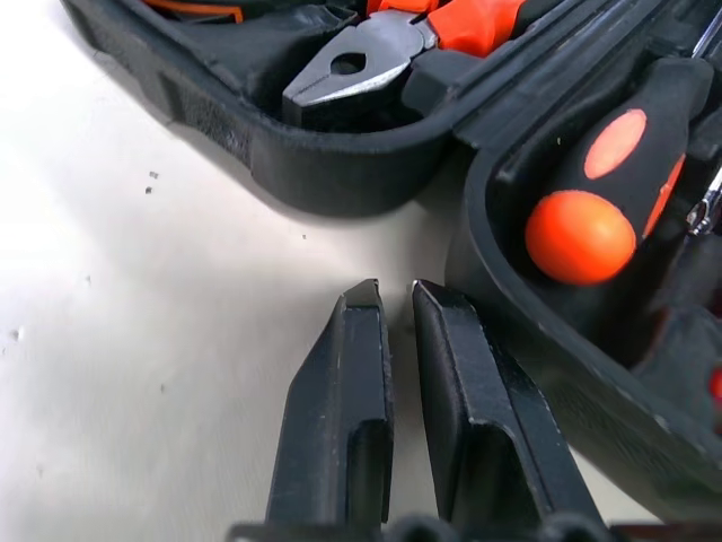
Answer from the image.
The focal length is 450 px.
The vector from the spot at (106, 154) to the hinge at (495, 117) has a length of 0.10 metres.
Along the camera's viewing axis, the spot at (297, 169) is 0.10 metres out.
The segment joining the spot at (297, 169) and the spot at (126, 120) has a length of 0.06 metres.
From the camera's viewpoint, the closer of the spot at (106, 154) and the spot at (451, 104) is the spot at (451, 104).
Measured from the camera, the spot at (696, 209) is 0.11 metres away.
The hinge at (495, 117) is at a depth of 0.10 metres.
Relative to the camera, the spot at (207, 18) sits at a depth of 0.11 metres.
